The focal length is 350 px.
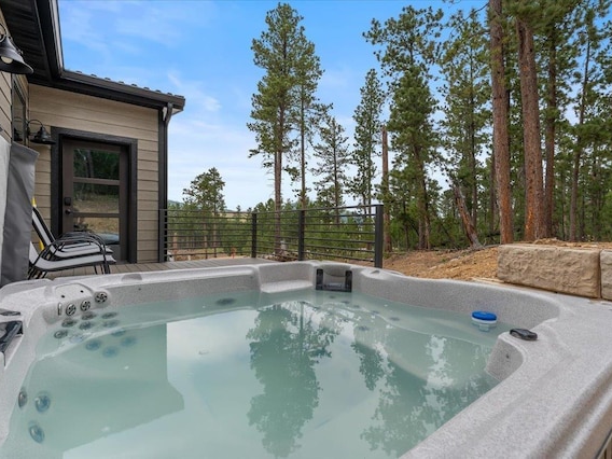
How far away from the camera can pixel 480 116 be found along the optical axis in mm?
9945

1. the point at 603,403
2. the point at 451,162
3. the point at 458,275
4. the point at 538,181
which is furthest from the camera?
the point at 451,162

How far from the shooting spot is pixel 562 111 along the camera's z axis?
9.39m

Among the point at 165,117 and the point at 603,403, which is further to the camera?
the point at 165,117

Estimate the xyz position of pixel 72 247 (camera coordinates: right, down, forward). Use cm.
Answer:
(-215, 16, 327)

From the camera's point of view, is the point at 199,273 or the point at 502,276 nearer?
the point at 502,276

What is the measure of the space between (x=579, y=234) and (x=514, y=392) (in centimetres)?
1915

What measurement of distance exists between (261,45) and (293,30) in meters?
1.04

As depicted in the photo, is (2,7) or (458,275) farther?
(458,275)

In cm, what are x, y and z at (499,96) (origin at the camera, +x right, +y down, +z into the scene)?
(330, -227, 586)

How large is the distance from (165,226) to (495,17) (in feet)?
19.0

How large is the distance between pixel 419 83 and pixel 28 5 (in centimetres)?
787

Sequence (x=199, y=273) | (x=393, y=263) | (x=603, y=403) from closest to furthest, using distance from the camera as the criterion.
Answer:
(x=603, y=403), (x=199, y=273), (x=393, y=263)

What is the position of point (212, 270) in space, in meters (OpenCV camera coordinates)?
(-0.93, 0.42, 3.53)

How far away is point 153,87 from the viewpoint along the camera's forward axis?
189 inches

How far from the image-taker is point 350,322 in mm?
2818

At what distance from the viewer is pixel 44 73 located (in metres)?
3.99

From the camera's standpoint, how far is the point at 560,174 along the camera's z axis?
532 inches

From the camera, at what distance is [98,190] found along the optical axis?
4622mm

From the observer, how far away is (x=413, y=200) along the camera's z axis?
387 inches

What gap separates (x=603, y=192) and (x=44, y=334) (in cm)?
1736

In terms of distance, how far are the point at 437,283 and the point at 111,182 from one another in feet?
14.0

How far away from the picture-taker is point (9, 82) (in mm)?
3251
